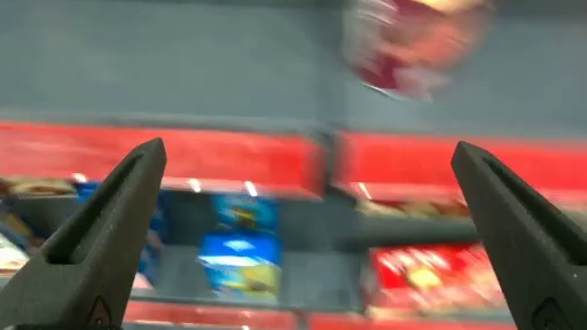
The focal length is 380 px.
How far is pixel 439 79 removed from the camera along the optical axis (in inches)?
10.02

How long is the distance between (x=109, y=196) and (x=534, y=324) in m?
0.104

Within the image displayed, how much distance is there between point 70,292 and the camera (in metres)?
0.068

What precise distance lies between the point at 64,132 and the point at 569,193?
33.7 centimetres

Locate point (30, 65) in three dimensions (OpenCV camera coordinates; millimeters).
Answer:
(-198, -75, 274)

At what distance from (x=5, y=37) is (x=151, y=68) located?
13.3cm

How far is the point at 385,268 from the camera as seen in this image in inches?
19.11

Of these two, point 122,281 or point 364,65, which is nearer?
point 122,281

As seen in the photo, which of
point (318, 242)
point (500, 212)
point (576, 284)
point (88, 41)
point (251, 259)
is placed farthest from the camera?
point (318, 242)

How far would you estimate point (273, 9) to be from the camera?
1.047 feet

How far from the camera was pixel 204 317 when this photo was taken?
555 mm

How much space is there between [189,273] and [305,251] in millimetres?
184

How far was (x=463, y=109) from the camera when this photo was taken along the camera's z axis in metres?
0.254

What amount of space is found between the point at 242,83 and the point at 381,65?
9.7cm

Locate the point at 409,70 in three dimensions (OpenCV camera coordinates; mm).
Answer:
(74, -61, 240)

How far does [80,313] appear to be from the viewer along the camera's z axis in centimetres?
6.9

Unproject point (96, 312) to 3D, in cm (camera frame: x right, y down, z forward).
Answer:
(-4.0, 3.0, 7.5)

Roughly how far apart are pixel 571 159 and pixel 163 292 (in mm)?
529

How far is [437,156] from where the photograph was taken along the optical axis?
243mm

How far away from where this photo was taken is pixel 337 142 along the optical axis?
24.5 centimetres

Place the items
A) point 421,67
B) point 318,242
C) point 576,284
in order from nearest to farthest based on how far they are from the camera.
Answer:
point 576,284
point 421,67
point 318,242

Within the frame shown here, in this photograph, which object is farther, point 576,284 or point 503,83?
point 503,83

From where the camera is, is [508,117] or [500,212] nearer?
[500,212]
